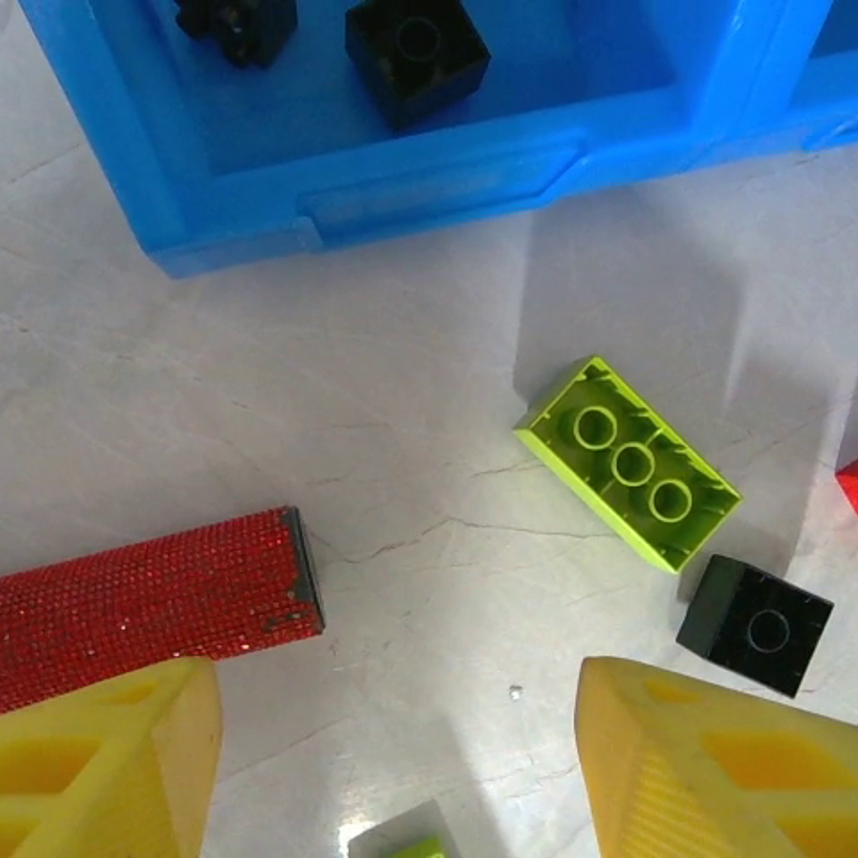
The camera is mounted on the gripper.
[request] With x increasing rightward in the image, would sorting the list [the lime-green brick seen at [599, 437], the black cube seen at [753, 624]] by descending x leave it unchanged?
[reply] no
[request] Suppose the picture is rotated 360 degrees. Which side of the gripper would the lime-green brick seen at [599, 437] then be on, left or right?
[reply] right
[request] In the camera image, which side of the black cube seen at [753, 624], left or right, is the one farther from the gripper?
[reply] right
